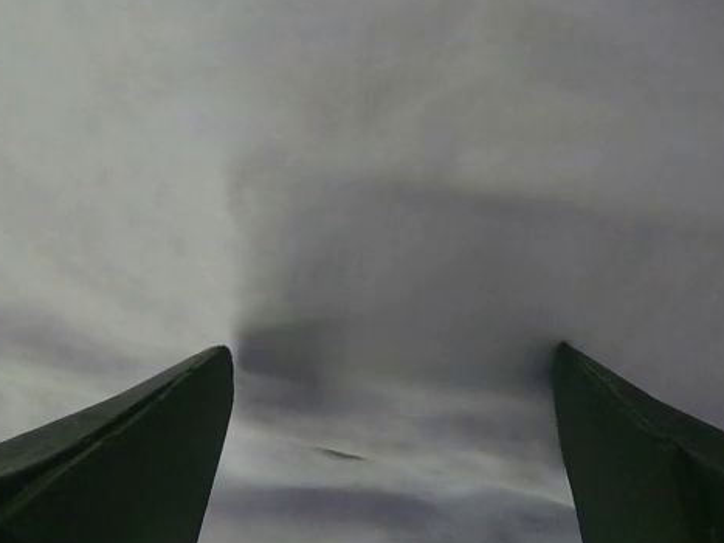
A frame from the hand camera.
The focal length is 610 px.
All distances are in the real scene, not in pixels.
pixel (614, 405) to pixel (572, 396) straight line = 3 cm
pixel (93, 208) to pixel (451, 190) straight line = 9 cm
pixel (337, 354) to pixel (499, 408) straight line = 4 cm
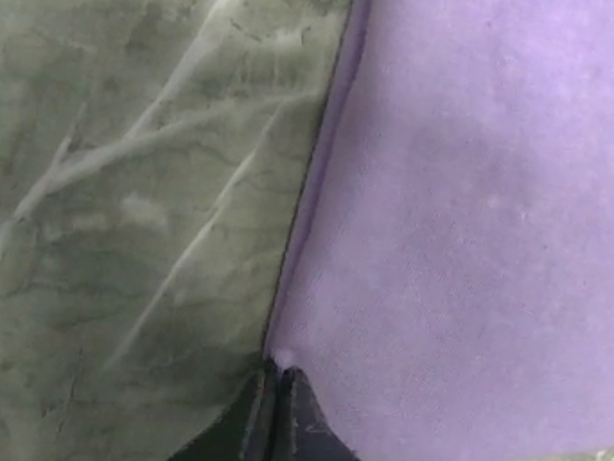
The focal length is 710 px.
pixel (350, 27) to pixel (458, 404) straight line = 9 cm
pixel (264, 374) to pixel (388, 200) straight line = 4 cm
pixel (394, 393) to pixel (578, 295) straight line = 5 cm
